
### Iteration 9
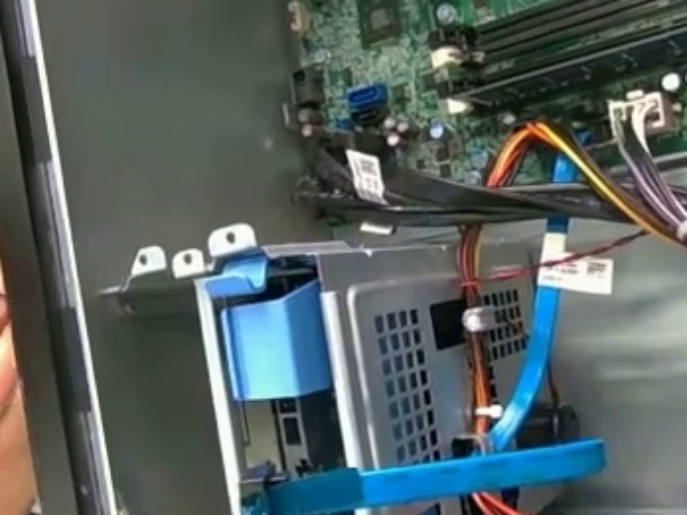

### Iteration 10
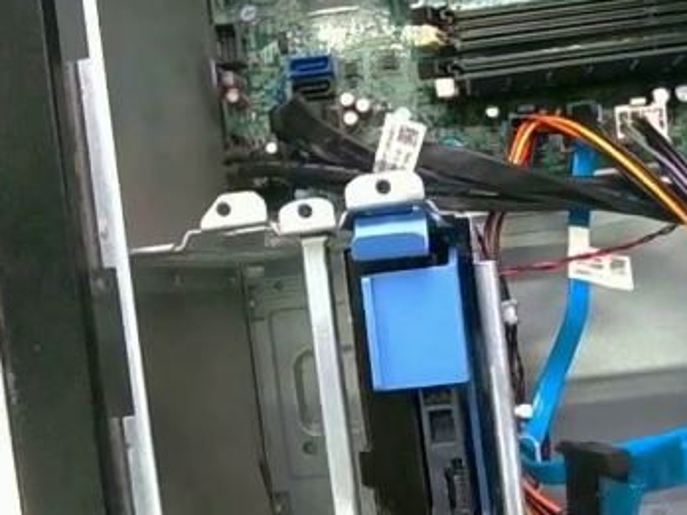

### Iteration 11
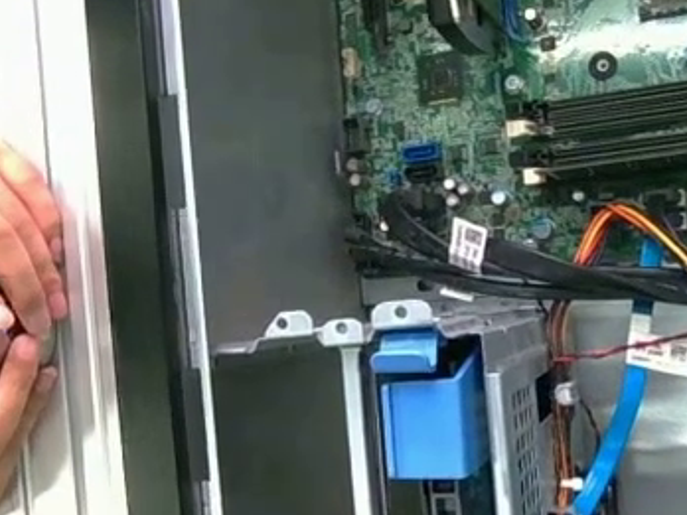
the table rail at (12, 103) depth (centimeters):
48.8
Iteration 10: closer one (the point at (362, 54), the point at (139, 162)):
point at (139, 162)
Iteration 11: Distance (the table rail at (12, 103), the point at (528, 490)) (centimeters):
39.2
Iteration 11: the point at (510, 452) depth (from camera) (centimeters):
21.1
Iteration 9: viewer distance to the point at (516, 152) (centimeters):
28.1
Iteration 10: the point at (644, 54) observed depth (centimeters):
28.1
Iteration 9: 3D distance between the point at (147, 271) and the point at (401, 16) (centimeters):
17.4
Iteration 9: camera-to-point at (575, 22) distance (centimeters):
29.1
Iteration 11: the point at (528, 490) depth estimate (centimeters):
22.7
